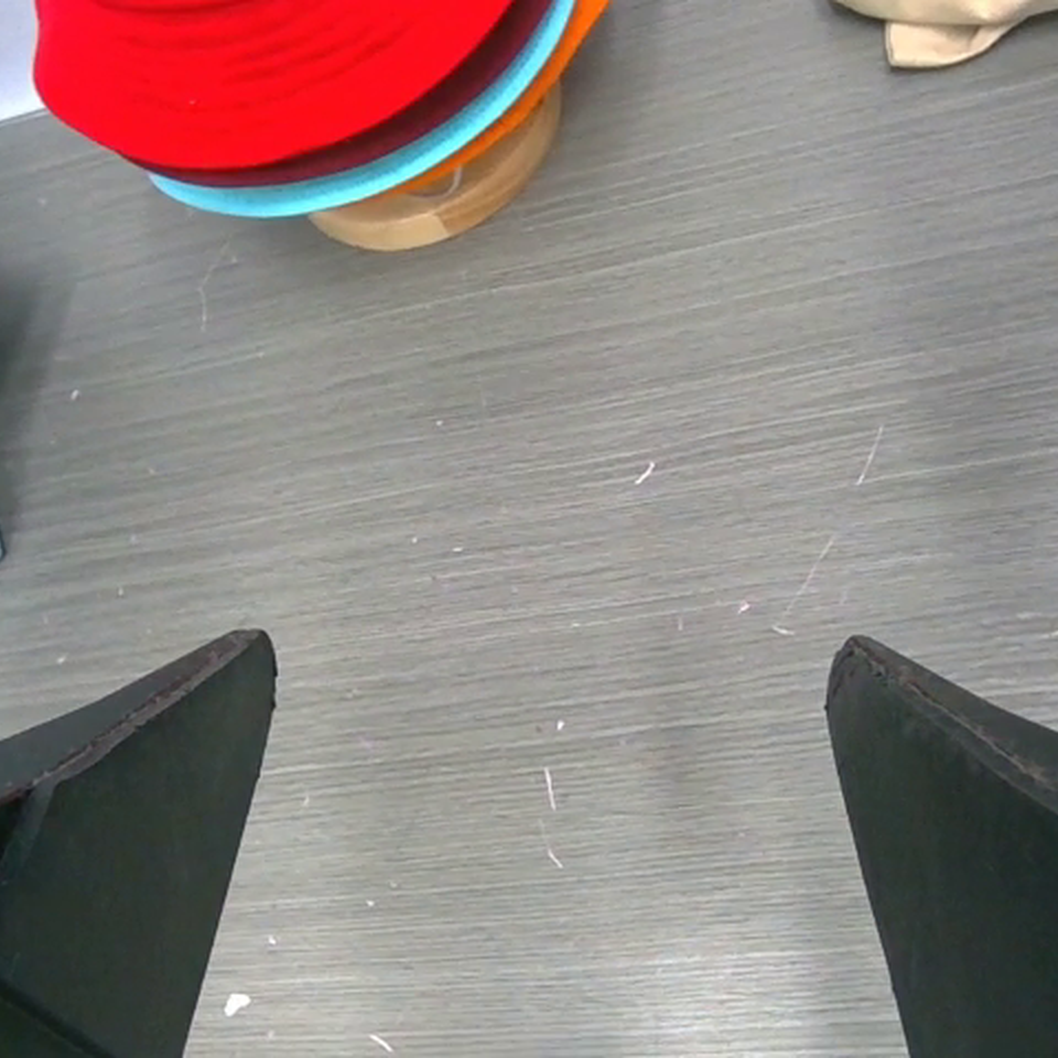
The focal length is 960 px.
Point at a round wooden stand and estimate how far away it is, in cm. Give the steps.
Position in the image: (406, 219)
Edge pixels: (347, 244), (554, 136)
Span in pixels = sqrt((554 - 347)**2 + (244 - 136)**2) = 233 px
Physical span ~ 11.7 cm
Distance = focal length * physical span / span in pixels = 960 * 11.7 / 233 = 48.2 cm
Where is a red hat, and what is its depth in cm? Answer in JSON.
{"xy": [199, 82], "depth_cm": 34.0}
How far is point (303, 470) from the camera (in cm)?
45.4
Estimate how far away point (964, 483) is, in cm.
37.3
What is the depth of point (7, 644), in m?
0.465
